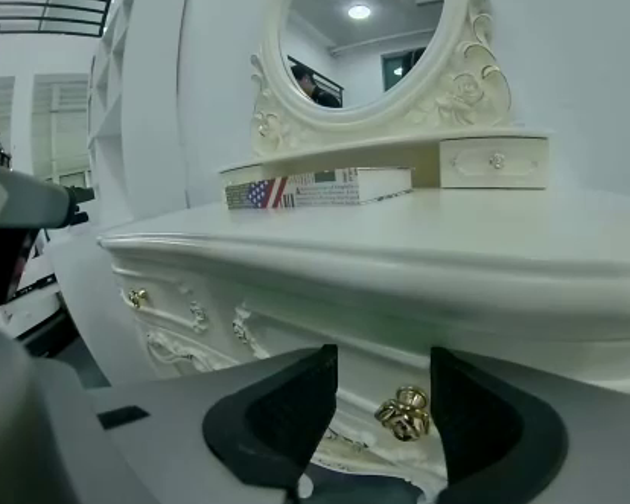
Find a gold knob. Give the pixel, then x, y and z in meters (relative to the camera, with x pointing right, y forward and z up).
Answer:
(405, 416), at (0.039, 0.094, -0.082)

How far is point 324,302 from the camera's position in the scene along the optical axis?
0.12 meters

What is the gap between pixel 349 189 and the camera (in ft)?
0.68

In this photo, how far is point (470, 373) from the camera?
61 mm

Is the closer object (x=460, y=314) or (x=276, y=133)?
(x=460, y=314)

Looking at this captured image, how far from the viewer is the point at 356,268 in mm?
84

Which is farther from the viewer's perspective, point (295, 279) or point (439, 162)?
point (439, 162)

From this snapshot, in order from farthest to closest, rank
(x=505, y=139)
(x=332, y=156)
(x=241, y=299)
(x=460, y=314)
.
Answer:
1. (x=332, y=156)
2. (x=505, y=139)
3. (x=241, y=299)
4. (x=460, y=314)

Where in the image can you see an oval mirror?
(379, 22)

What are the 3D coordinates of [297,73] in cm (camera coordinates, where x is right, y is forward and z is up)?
(-7.4, 54.3, 48.2)

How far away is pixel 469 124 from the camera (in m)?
0.33

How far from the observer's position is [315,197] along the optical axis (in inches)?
9.45

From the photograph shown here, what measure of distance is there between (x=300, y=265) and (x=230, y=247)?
61 mm

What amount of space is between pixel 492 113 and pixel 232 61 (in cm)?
80.2

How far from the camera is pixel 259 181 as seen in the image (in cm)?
30.2

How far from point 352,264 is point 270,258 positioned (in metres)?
0.05

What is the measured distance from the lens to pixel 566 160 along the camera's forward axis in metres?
0.25

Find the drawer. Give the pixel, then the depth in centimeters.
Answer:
(355, 399), 12.2 centimeters

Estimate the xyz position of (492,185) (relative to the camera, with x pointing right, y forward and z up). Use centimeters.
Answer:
(25.1, 25.6, 9.7)

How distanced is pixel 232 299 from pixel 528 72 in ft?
1.94
